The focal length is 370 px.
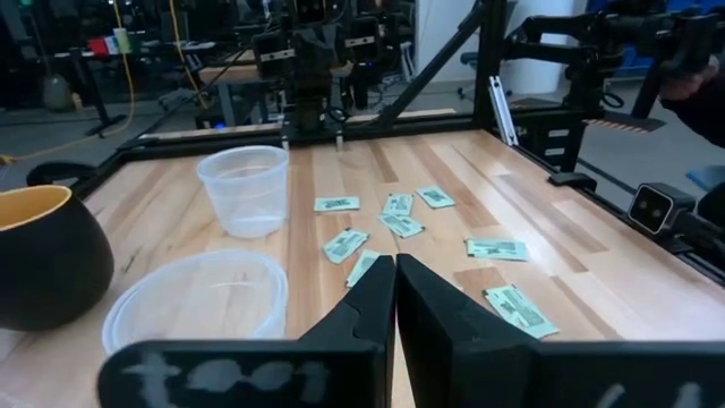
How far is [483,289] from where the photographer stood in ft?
1.137

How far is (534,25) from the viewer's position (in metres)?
0.788

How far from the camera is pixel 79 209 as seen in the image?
32.4cm

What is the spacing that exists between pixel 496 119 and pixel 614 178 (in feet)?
7.356

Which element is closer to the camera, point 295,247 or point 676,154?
point 295,247

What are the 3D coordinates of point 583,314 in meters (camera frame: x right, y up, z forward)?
(0.188, -0.092, 0.312)

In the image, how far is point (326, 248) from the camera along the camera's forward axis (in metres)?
0.418

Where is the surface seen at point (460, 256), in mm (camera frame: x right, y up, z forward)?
(103, -53, 394)

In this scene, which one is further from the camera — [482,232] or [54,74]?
[54,74]

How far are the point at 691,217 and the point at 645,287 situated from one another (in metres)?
0.100

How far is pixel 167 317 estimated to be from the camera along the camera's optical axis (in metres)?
0.256

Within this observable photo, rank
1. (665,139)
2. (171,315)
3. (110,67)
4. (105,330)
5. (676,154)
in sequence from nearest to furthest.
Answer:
(105,330) < (171,315) < (676,154) < (665,139) < (110,67)

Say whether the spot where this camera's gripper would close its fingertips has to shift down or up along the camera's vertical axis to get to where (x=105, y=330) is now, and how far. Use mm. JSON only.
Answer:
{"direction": "down", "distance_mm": 51}

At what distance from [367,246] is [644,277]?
0.276 meters

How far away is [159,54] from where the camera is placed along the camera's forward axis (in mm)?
3456

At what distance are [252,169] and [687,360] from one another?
486 mm

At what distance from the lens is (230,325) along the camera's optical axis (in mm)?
318

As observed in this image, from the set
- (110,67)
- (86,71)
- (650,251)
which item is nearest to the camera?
(650,251)

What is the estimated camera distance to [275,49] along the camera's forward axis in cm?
52.4

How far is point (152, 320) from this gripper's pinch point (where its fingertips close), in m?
0.212

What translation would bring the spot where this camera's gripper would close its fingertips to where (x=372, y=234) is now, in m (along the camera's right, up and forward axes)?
(-0.001, -0.013, 0.332)

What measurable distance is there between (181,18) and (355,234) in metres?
3.860

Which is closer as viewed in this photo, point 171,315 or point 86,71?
point 171,315

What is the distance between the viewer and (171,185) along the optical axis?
599 mm

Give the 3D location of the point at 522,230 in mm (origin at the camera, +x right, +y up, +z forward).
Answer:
(187, -28, 433)

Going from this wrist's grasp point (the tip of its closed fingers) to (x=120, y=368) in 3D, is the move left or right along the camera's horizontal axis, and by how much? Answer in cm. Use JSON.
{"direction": "left", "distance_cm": 3.4}

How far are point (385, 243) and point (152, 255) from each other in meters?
0.272
